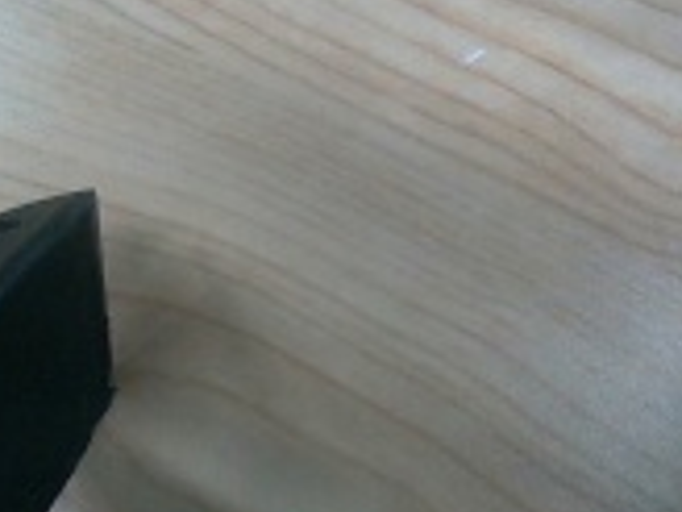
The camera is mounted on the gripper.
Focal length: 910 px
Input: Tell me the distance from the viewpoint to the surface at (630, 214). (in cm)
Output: approx. 11.0 centimetres
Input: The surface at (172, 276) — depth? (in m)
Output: approx. 0.109 metres
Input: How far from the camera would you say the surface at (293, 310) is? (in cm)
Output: approx. 10.6 centimetres
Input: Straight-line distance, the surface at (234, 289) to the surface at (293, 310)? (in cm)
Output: approx. 0.7 centimetres
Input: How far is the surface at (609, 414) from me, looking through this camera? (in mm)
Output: approx. 100 millimetres
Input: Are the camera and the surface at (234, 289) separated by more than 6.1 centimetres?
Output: yes
